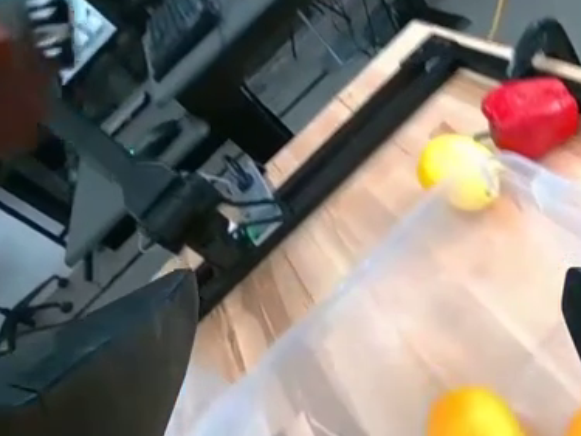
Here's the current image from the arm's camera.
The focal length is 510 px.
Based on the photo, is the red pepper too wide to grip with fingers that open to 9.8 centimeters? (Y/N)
N

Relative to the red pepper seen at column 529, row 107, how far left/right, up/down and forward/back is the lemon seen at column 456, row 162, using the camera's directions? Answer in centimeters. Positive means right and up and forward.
(-6.0, -4.5, 0.7)

